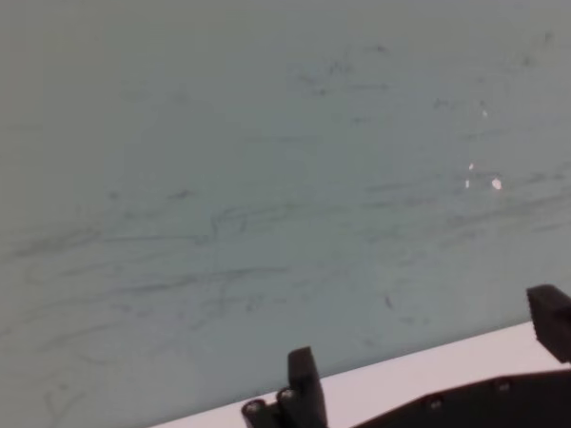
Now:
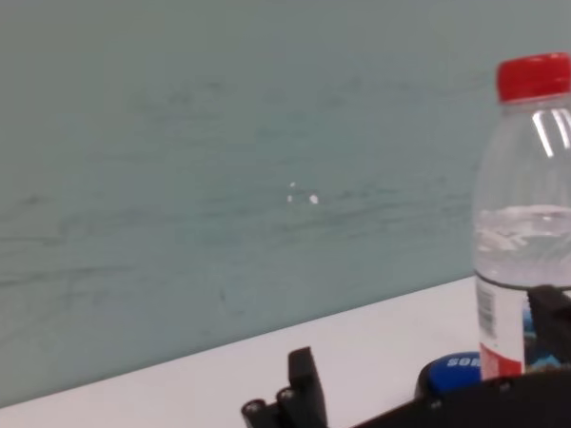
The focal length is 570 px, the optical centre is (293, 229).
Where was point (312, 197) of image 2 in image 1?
[494, 181]
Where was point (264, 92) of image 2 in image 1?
[437, 56]
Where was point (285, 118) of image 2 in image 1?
[462, 86]
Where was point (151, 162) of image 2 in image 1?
[308, 146]
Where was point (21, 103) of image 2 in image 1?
[169, 83]
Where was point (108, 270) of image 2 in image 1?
[261, 272]
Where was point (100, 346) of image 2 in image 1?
[254, 358]
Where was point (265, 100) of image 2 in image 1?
[438, 65]
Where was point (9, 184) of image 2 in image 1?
[157, 177]
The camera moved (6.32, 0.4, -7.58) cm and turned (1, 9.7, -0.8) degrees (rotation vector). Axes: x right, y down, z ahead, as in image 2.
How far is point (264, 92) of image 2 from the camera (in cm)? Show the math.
Same point in image 1: (437, 56)
Lens distortion: small
With the camera's turn undone = (437, 56) rotated by (-1, -9.7, 0.8) degrees = (339, 73)
Parallax in x = 339 - 264 = 75 px
Pixels from centre = 339 - 293 = 46 px
Depth = (focal length * move right - pixels from centre * move ahead) / parallax = (570 * 6.32 - 46 * (-7.58)) / 75 = (3602.4 - (-348.68)) / 75 = 3951.08 / 75 = 52.7 cm
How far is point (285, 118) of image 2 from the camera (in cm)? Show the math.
Same point in image 1: (462, 86)
Lens distortion: small
With the camera's turn undone = (462, 86) rotated by (-1, -9.7, 0.8) degrees = (362, 103)
Parallax in x = 362 - 285 = 77 px
Pixels from centre = 362 - 293 = 69 px
Depth = (focal length * move right - pixels from centre * move ahead) / parallax = (570 * 6.32 - 69 * (-7.58)) / 77 = (3602.4 - (-523.02)) / 77 = 4125.42 / 77 = 53.6 cm
